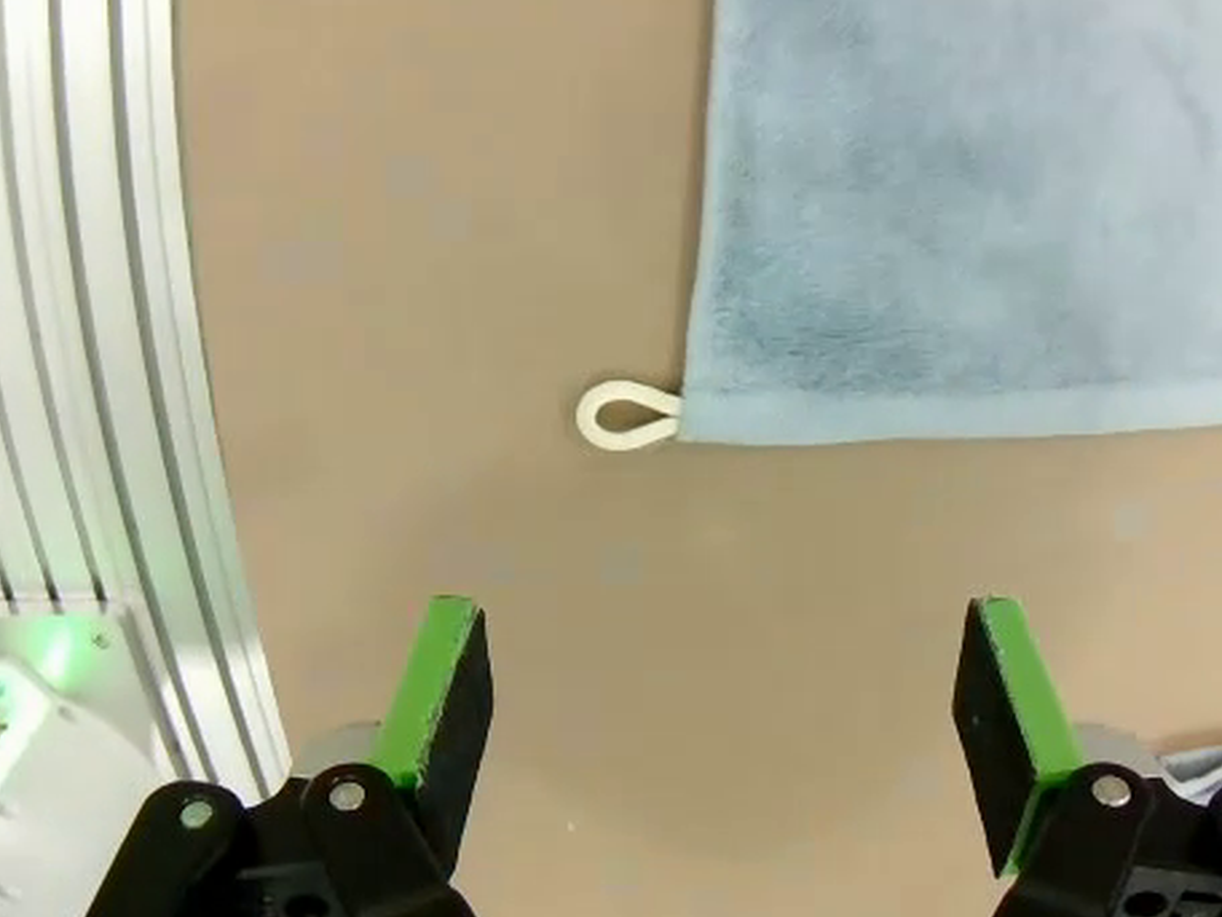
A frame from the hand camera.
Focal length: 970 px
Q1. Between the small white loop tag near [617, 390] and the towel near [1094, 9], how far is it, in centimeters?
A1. About 19.4cm.

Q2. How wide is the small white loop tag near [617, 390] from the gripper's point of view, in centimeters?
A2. Approximately 2.1cm.

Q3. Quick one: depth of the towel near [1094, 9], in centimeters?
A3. It's roughly 27.5cm from the lens.

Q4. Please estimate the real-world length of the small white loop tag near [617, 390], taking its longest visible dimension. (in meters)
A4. About 0.031m.

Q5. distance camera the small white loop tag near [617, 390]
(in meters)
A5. Roughly 0.291m from the viewpoint.

